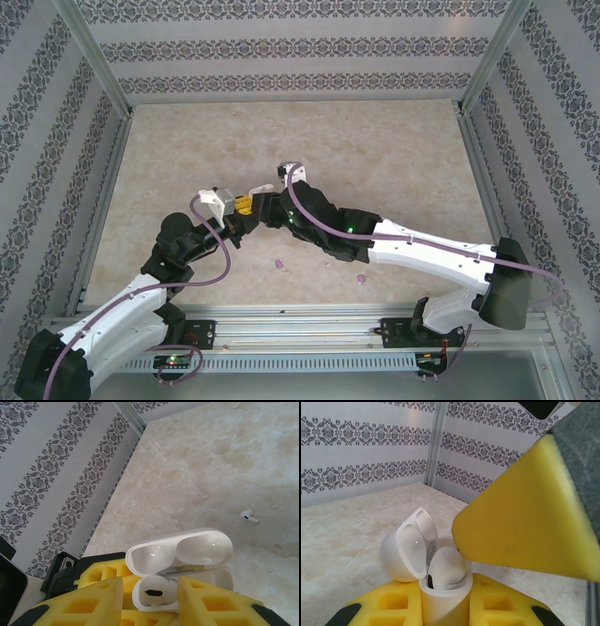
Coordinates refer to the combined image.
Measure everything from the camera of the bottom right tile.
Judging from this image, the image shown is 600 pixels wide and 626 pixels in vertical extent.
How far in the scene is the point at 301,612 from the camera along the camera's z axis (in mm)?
290

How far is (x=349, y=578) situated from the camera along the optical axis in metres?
0.363

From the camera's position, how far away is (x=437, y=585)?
7.4 cm

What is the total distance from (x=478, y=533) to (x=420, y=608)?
3.0cm

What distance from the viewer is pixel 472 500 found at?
878 mm

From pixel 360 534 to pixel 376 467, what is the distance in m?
0.313

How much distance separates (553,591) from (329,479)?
26.58 inches

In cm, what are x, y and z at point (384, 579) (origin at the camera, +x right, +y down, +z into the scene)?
(-12.9, 12.9, 37.8)

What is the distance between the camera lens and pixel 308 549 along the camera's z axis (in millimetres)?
403

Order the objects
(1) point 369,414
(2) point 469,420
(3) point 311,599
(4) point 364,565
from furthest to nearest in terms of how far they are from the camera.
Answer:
(2) point 469,420
(1) point 369,414
(4) point 364,565
(3) point 311,599

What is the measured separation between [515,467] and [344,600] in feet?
1.214

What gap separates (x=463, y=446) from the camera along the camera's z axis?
832mm

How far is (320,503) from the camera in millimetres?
581

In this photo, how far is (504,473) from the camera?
0.051m

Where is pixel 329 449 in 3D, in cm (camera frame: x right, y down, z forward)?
(-34.8, -18.4, 54.5)

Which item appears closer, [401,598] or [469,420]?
[401,598]

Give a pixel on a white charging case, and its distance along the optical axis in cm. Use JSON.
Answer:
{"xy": [442, 603], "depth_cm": 6.9}

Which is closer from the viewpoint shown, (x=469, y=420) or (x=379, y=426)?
(x=379, y=426)
